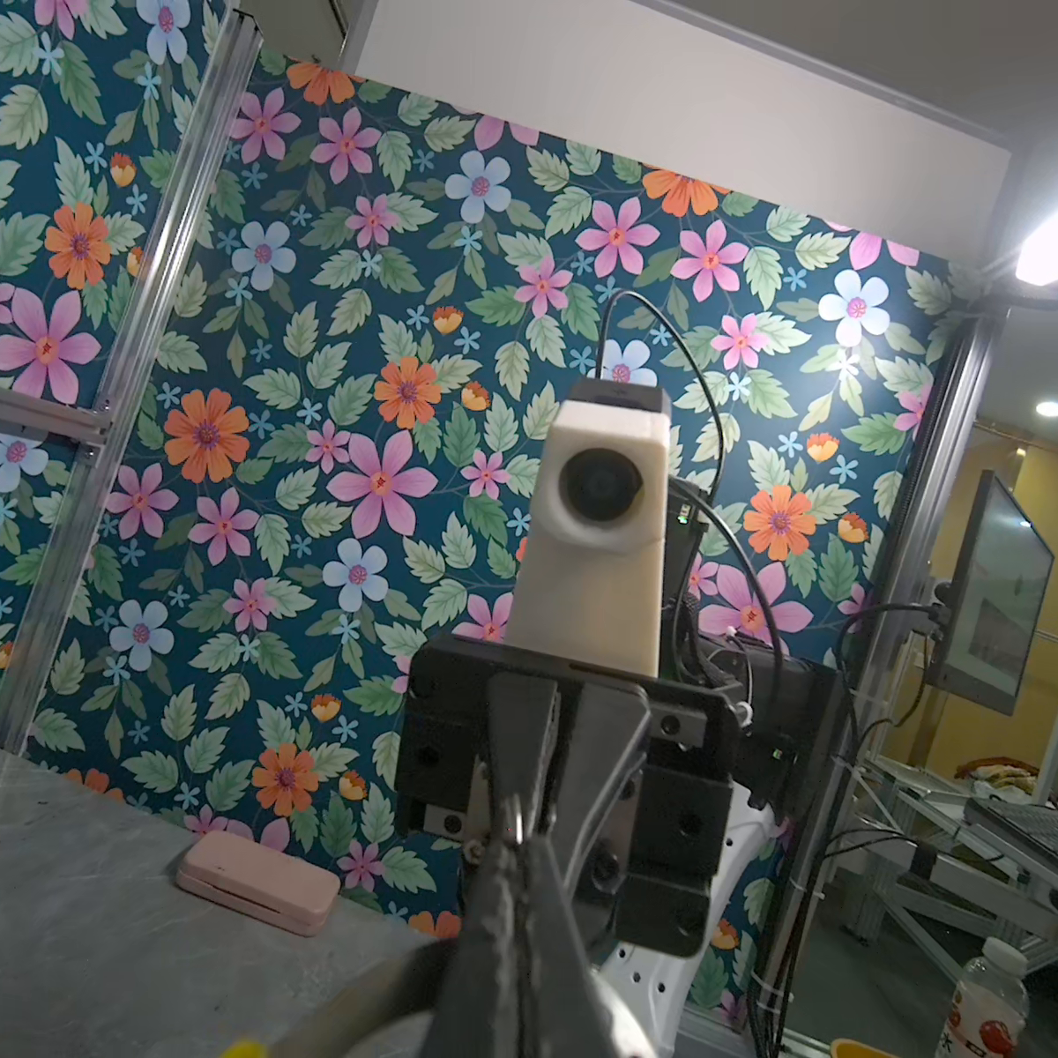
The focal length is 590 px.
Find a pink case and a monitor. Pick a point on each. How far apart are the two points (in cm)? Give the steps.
Pink case: at (235, 872), depth ≈ 63.7 cm
Monitor: at (1006, 560), depth ≈ 64.7 cm
Difference in the image plane ≈ 89.6 cm
Depth difference = 64.7 - 63.7 = 1.0 cm
Distance = √(difference in the image plane² + depth difference²) = √(89.6² + 1.0²) = 89.6 cm
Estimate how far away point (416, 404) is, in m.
0.778
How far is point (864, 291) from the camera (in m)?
0.743
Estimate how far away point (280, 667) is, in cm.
78.8
